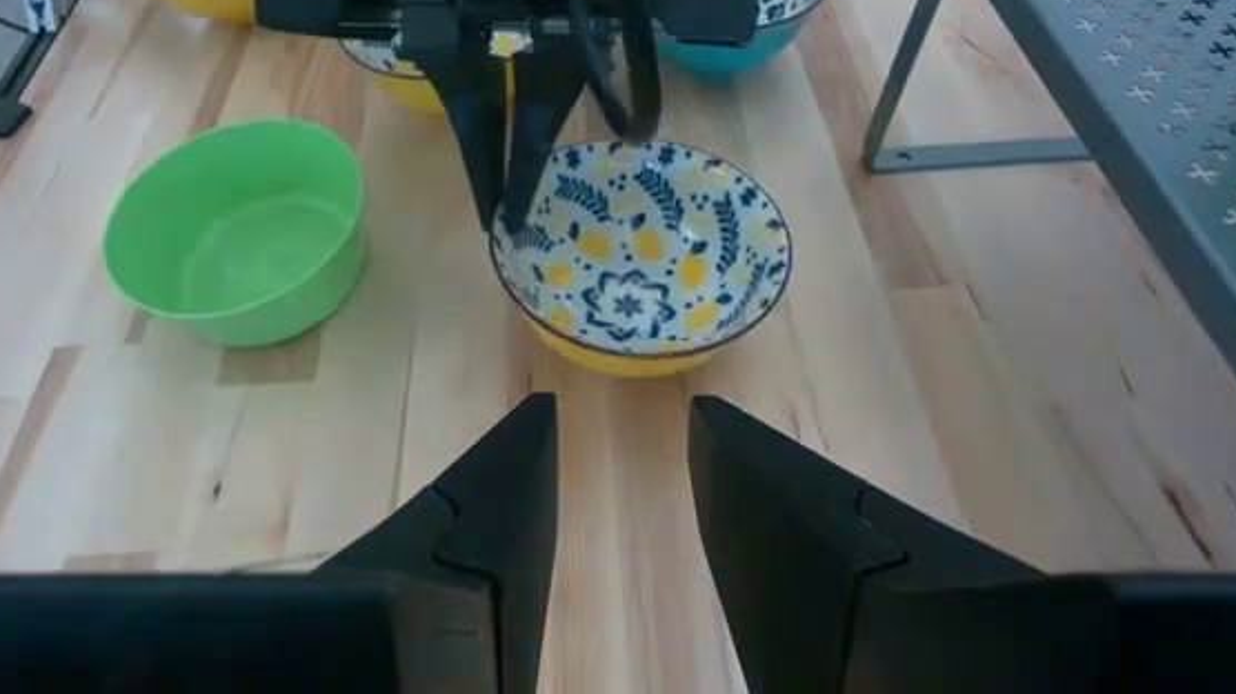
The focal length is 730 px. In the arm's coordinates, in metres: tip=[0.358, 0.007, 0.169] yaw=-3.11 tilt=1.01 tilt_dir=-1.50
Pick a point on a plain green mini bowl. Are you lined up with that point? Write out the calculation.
Plain green mini bowl: pixel (241, 227)
Going straight down, the gripper lands at: (617, 667)
Gap right in the picture: about -0.187 m
Gap up in the picture: about 0.208 m
Picture right, in the arm's axes = (cos(yaw), sin(yaw)) = (cos(-3.11), sin(-3.11)) = (-1.000, -0.032)
Picture up, in the arm's axes = (-sin(yaw), cos(yaw)) = (0.032, -1.000)
Move = gap right * picture right + gap up * picture up = -0.187 * (-1.000, -0.032) + 0.208 * (0.032, -1.000) = (0.194, -0.202) m
Goal = tip + move = (0.358, 0.007) + (0.194, -0.202) = (0.552, -0.195) m
Length of the move = sqrt(0.194^2 + (-0.202)^2) = 0.280 m
Lined up (within 0.02 m)? 0.280 >= 0.02, so no
